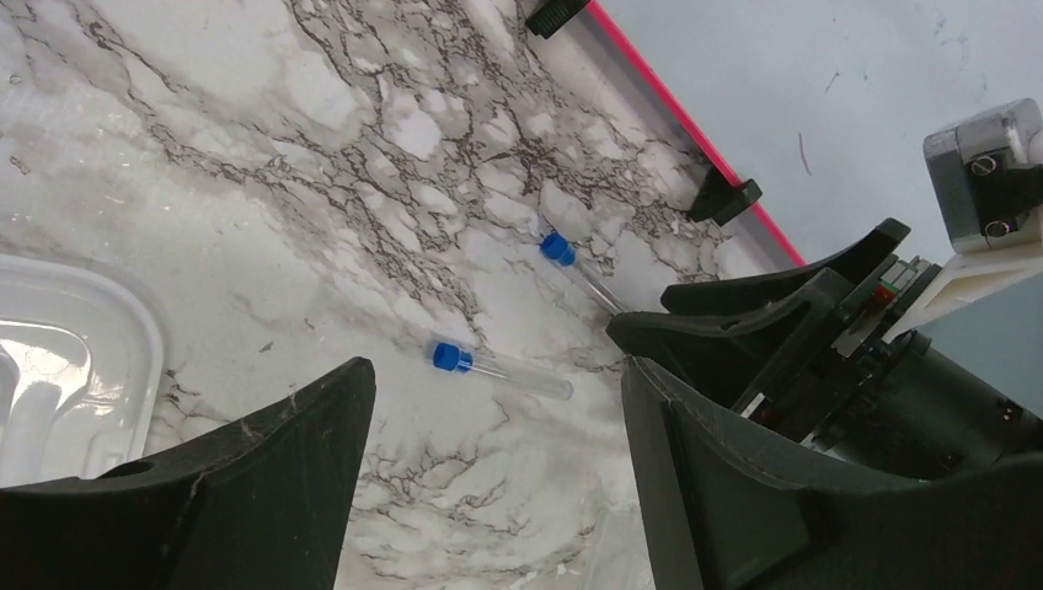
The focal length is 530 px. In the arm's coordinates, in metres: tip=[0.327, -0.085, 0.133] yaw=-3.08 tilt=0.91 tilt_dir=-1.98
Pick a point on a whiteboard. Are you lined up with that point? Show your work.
Whiteboard: at (816, 85)
Spot straight below the gripper: (380, 321)
Gap right in the image ≈ 0.208 m
Gap up in the image ≈ 0.120 m
Image right, in the arm's axes = (cos(yaw), sin(yaw)) = (cos(-3.08), sin(-3.08)) = (-0.998, -0.062)
Image up, in the arm's axes = (-sin(yaw), cos(yaw)) = (0.062, -0.998)
Move = gap right · image right + gap up · image up = 0.208 · (-0.998, -0.062) + 0.120 · (0.062, -0.998) = (-0.200, -0.133) m
New position = tip + move = (0.327, -0.085) + (-0.200, -0.133) = (0.127, -0.218) m
Length of the move = √((-0.200)² + (-0.133)²) = 0.240 m
Lined up (within 0.02 m)? 0.240 ≥ 0.02, so no
